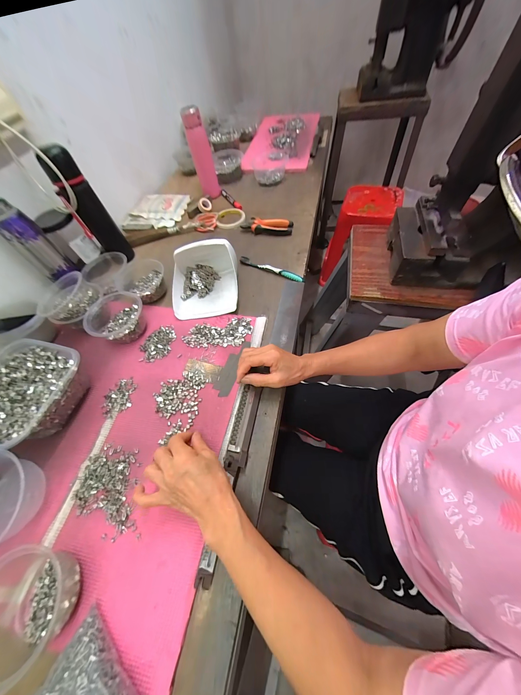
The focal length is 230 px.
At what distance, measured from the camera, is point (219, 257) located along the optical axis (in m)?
0.566

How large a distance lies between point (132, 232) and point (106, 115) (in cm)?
63.3

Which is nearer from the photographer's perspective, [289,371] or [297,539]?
[289,371]

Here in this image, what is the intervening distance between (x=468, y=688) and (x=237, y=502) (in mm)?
212

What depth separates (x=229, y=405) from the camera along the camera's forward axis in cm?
40.5

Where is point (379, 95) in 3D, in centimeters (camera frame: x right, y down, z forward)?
(56.6, -120.0, 108.7)

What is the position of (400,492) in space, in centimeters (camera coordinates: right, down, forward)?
(21.1, 21.8, 34.4)

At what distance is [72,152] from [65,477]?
2.666ft

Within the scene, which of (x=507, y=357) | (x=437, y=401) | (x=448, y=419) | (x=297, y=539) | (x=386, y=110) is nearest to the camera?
(x=507, y=357)

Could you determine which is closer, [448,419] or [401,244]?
[448,419]

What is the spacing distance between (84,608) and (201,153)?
1042mm

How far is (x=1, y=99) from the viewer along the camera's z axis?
0.450 meters

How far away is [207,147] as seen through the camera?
71.1cm

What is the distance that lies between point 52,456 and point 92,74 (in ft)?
3.887

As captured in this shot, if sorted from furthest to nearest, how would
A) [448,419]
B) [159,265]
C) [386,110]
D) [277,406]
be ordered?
[386,110], [159,265], [277,406], [448,419]

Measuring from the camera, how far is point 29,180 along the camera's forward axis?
1.649ft

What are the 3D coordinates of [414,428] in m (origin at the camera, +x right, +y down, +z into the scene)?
(0.236, 0.124, 0.349)

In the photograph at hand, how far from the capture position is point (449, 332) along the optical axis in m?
0.325

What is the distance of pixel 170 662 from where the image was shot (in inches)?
10.05

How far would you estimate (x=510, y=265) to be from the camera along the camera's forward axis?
0.485 metres

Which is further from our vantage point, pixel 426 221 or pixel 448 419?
pixel 426 221

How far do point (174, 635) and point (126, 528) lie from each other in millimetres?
133

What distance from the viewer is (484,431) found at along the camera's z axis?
0.215 m
